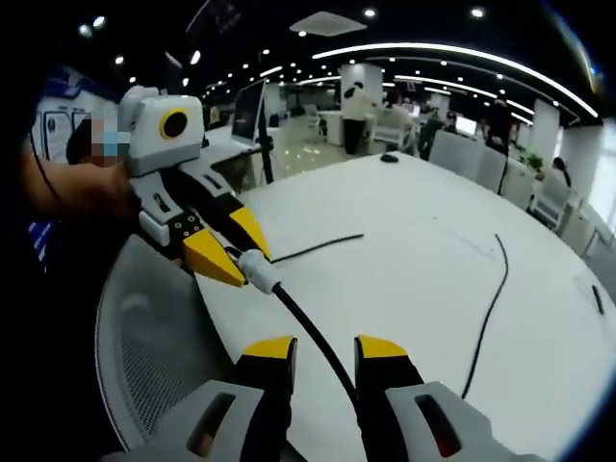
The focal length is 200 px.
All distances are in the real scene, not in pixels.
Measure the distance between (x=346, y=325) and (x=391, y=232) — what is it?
0.896 feet

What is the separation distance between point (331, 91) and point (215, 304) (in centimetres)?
638.0

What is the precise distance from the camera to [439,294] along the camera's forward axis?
12.93 inches

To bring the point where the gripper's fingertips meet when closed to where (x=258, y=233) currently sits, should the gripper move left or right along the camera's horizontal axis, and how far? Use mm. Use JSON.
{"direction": "left", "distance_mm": 50}

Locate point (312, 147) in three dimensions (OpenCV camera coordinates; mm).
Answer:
(-103, -1976, 4071)

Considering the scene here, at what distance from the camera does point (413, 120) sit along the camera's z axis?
2652 millimetres

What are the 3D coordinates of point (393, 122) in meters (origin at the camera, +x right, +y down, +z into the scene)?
(1.109, -1.709, 2.478)

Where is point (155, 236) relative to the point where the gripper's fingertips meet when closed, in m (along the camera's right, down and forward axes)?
(-0.121, -0.064, -0.012)

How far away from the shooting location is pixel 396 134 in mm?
2551

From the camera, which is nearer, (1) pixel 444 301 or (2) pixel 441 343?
(2) pixel 441 343

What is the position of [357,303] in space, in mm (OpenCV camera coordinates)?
(68, 107, 325)

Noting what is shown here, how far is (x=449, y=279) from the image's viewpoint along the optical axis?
353 millimetres

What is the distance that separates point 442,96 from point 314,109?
3560 millimetres

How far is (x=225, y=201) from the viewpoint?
0.159 m

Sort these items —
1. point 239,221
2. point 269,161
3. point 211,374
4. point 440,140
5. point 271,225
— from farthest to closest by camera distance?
point 440,140, point 269,161, point 271,225, point 211,374, point 239,221

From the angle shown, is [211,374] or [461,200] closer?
[211,374]

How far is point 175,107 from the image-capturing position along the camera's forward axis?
0.377ft

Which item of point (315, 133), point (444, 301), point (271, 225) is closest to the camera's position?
point (444, 301)

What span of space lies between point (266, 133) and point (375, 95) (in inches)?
223.94

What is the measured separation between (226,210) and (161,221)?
55 mm

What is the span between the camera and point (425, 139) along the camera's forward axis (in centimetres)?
221.4

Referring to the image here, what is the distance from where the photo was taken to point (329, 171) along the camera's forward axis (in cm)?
79.5

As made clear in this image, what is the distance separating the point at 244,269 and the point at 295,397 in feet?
0.660

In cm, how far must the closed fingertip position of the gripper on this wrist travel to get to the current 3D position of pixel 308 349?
16.9

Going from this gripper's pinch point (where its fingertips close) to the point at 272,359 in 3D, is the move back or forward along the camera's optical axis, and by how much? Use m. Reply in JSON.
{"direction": "back", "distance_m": 0.049}

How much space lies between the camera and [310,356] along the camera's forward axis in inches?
10.04

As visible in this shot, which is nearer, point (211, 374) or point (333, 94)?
point (211, 374)
